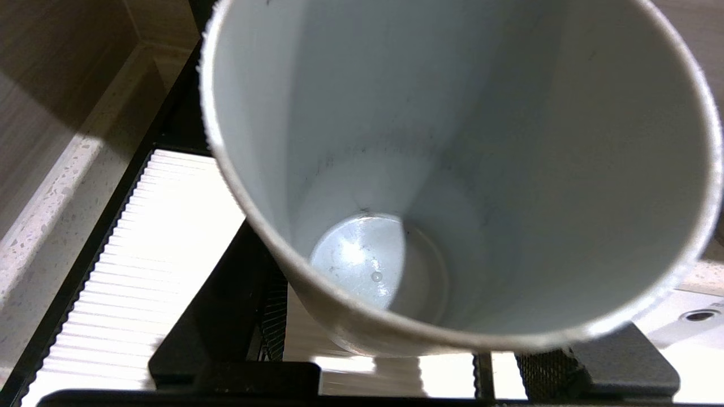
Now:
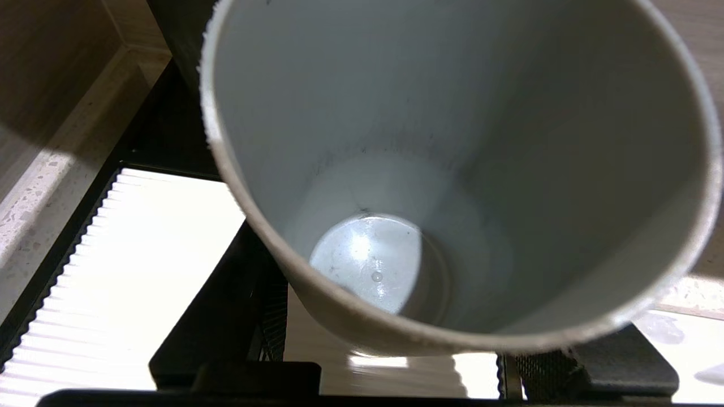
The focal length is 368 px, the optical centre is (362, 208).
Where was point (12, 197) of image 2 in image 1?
[53, 174]
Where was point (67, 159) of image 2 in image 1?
[97, 143]
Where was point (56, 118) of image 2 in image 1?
[86, 106]
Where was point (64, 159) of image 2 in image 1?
[95, 143]
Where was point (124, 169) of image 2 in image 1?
[157, 150]
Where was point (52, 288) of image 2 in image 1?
[105, 246]
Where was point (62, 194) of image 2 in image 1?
[94, 173]
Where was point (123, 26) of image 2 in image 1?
[141, 25]
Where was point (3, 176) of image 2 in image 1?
[46, 155]
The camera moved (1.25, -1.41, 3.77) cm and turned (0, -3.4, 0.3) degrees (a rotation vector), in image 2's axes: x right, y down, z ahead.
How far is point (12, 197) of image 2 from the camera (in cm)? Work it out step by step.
Match in image 1: (53, 174)
Lens distortion: small
With the camera's turn undone = (53, 174) rotated by (0, 3.4, -0.3) degrees = (88, 177)
Shift in x = 88 - 12 = 76 px
Pixels from centre = 88 - 362 = -274 px
Depth = (focal length * move right - pixels from centre * move ahead) / shift = (368 * 1.25 - (-274) * 3.77) / 76 = (460 - (-1032.98)) / 76 = 1492.98 / 76 = 19.6 cm
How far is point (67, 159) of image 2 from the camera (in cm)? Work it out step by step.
Match in image 1: (97, 143)
Lens distortion: small
With the camera's turn undone = (97, 143) rotated by (0, 3.4, -0.3) degrees = (129, 147)
Shift in x = 129 - 67 = 62 px
Pixels from centre = 129 - 362 = -233 px
Depth = (focal length * move right - pixels from centre * move ahead) / shift = (368 * 1.25 - (-233) * 3.77) / 62 = (460 - (-878.41)) / 62 = 1338.41 / 62 = 21.6 cm
